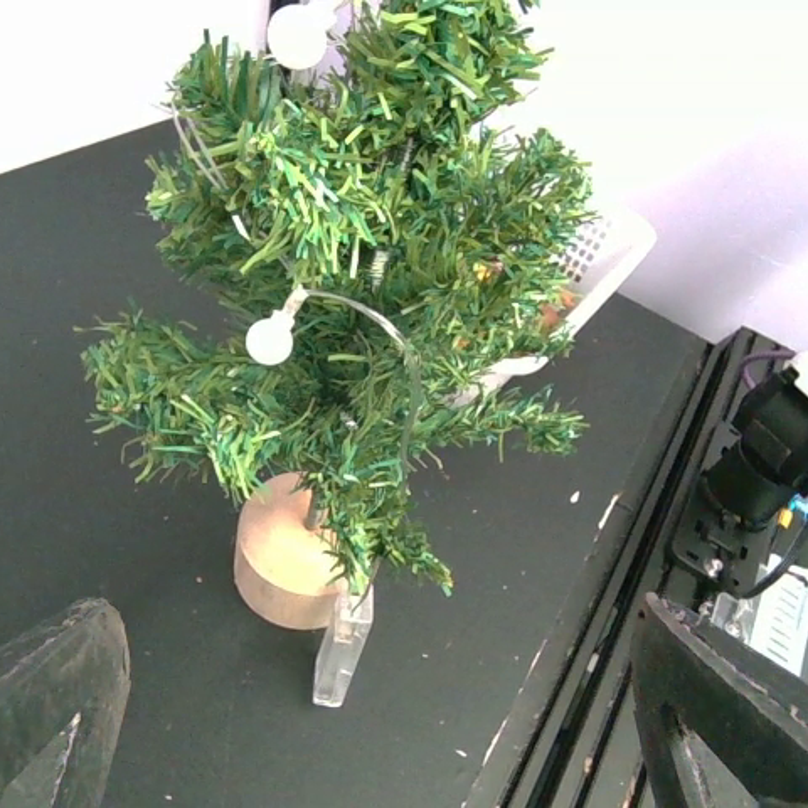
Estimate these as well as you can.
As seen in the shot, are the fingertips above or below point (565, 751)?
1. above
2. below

1. above

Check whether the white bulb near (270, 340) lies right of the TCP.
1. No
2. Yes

1. No

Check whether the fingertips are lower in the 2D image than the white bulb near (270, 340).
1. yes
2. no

1. yes

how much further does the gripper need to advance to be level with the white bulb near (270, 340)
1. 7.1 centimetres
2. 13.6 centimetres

2. 13.6 centimetres

